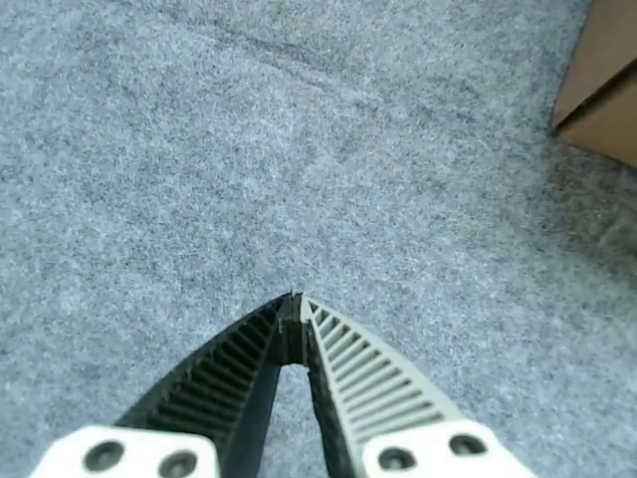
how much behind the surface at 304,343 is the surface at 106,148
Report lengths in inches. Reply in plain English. I'd say 1.6 in.
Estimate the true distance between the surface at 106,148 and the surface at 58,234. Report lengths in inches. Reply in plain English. Straight line: 1.3 in.
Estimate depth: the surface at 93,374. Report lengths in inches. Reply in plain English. 5.8 in.
